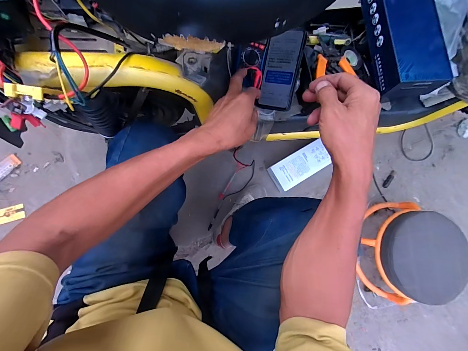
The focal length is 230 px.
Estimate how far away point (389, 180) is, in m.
0.961
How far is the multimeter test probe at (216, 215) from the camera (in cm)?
87.2
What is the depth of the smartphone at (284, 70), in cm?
51.3
